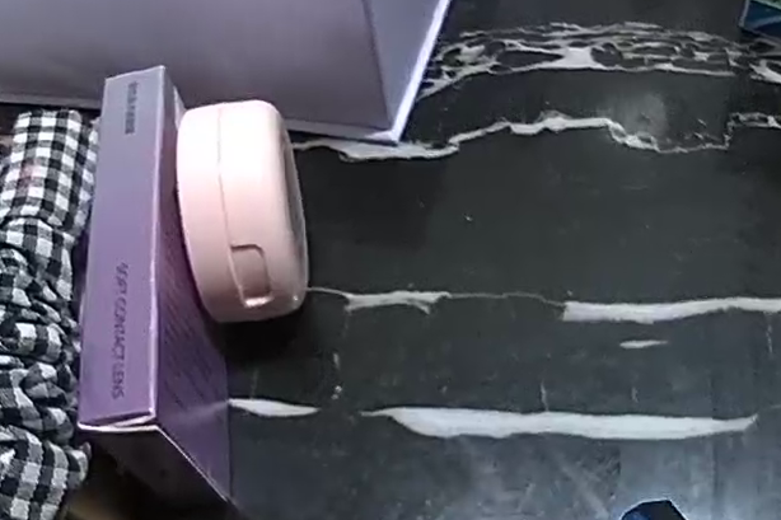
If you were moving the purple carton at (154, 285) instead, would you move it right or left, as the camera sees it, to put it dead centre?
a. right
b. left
a.
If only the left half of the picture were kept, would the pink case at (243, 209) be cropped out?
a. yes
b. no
b.
